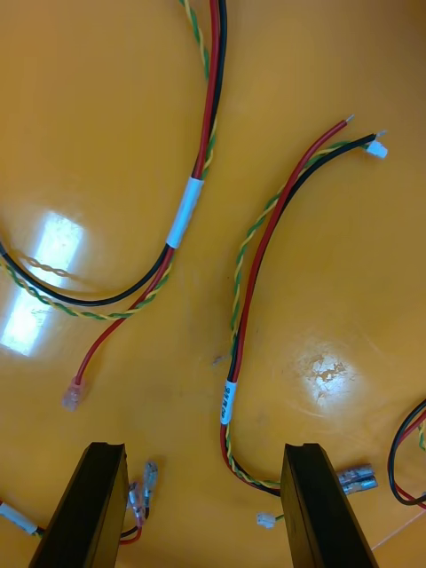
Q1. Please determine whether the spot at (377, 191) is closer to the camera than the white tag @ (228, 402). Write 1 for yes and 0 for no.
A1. 1

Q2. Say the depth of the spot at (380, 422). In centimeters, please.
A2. Approx. 15.1 centimeters

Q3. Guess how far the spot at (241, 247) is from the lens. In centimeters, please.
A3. Approx. 11.8 centimeters

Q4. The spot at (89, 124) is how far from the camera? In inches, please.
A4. Approx. 4.1 inches

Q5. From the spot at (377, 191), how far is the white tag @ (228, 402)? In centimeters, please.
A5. Approx. 9.5 centimeters

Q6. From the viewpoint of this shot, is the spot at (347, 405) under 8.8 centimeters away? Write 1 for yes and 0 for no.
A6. 0

